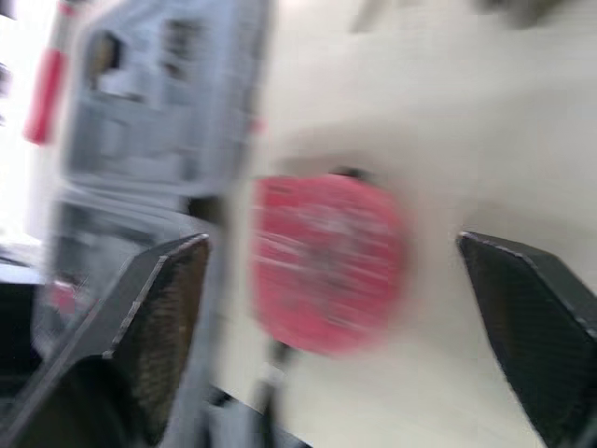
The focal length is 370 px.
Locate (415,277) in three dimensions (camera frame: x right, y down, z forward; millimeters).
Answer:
(34, 15, 105)

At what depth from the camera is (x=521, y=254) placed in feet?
0.235

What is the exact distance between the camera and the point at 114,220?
22.0 cm

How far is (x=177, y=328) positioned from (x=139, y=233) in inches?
5.35

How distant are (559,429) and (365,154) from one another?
8.7cm

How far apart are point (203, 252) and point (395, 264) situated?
0.171 ft

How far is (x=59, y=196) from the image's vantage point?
274 mm

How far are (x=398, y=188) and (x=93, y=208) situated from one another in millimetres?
211

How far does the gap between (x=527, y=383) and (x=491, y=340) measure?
12 mm

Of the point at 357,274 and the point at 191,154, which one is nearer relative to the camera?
the point at 357,274

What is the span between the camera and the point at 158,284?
0.065m

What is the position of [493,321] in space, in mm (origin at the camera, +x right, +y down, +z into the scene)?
(43, 22, 80)

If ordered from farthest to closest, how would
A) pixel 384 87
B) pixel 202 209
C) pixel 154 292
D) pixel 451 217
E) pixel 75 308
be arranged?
1. pixel 75 308
2. pixel 202 209
3. pixel 384 87
4. pixel 451 217
5. pixel 154 292

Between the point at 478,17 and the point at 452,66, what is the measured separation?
0.014 meters

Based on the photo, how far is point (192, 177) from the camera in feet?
0.546

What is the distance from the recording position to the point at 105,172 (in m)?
0.234

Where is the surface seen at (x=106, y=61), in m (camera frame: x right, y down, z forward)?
(-0.135, -0.115, 0.257)

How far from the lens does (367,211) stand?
104 mm

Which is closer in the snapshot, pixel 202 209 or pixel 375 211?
pixel 375 211

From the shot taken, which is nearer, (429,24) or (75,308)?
(429,24)

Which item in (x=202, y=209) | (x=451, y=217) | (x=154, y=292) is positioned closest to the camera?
(x=154, y=292)

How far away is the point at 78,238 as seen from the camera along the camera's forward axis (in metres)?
0.263

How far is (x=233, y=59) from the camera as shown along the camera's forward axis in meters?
0.163
